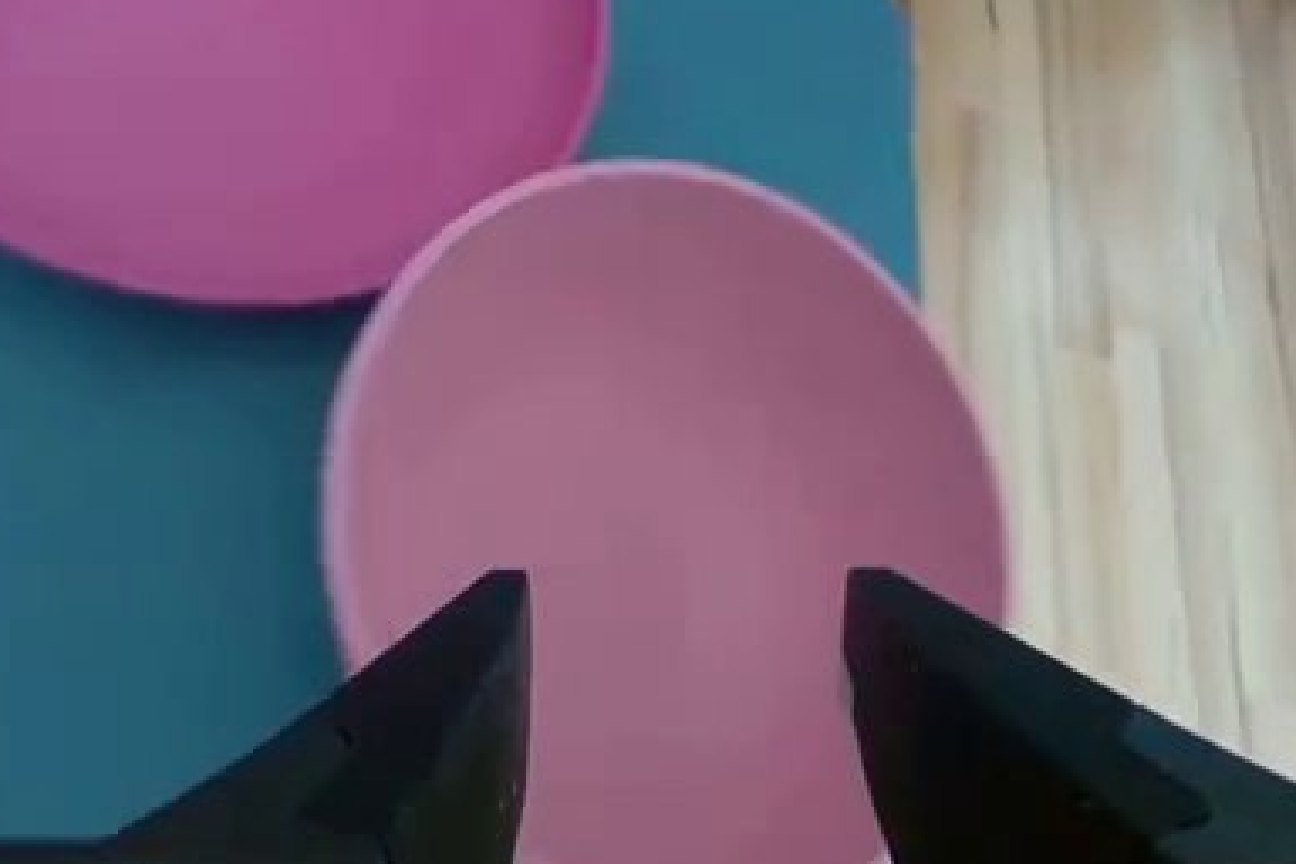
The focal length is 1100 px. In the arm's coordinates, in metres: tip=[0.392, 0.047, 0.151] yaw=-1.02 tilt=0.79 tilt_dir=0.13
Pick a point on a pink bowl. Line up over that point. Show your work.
Pink bowl: pixel (666, 538)
Going straight down, the gripper lands at: (373, 729)
Error right in the picture ≈ 0.059 m
Error up in the picture ≈ 0.043 m
Picture right, in the arm's axes = (cos(yaw), sin(yaw)) = (cos(-1.02), sin(-1.02)) = (0.523, -0.852)
Picture up, in the arm's axes = (-sin(yaw), cos(yaw)) = (0.852, 0.523)
Move = error right × picture right + error up × picture up = 0.059 × (0.523, -0.852) + 0.043 × (0.852, 0.523) = (0.067, -0.028) m
New position = tip + move = (0.392, 0.047) + (0.067, -0.028) = (0.459, 0.019) m
Length of the move = √(0.067² + (-0.028)²) = 0.073 m
Lined up before moving (within 0.02 m)? 0.073 ≥ 0.02, so no
